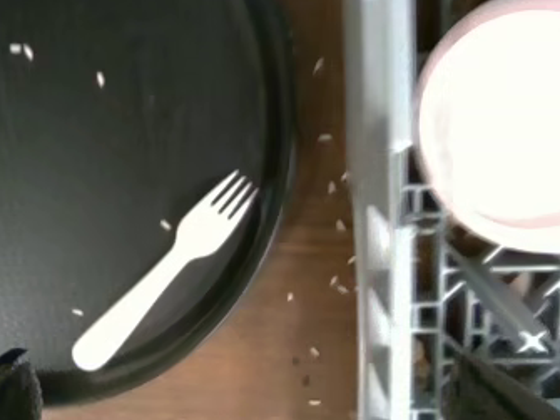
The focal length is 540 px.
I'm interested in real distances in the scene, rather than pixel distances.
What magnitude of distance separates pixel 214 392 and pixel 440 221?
17.6 centimetres

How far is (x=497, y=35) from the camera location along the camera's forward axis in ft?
0.68

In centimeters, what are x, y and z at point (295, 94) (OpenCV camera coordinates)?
(0.8, -6.3, 29.6)

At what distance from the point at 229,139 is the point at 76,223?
0.11 meters

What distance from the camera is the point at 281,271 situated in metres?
0.33

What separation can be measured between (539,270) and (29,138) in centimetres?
29.7

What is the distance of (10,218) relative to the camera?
0.32 metres

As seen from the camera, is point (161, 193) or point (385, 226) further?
point (161, 193)

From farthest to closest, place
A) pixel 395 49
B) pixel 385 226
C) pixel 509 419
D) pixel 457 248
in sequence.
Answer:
1. pixel 457 248
2. pixel 385 226
3. pixel 395 49
4. pixel 509 419

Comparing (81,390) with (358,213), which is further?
(81,390)

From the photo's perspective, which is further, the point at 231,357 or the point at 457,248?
the point at 231,357

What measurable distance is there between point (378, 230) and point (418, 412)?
0.15 meters

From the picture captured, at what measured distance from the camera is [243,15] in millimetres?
285

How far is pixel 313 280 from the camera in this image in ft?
1.08

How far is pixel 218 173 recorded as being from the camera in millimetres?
309

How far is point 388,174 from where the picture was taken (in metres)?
0.21

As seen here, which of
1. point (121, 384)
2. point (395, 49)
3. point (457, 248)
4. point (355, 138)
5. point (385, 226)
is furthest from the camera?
point (121, 384)

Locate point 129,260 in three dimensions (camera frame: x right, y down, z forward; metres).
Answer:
(-0.091, 0.030, 0.325)

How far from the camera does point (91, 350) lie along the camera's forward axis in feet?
1.10

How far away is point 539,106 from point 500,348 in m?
0.17

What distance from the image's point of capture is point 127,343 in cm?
33.5

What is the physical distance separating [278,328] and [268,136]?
120 millimetres

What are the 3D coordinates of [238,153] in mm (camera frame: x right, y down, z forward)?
(-24, -32, 305)
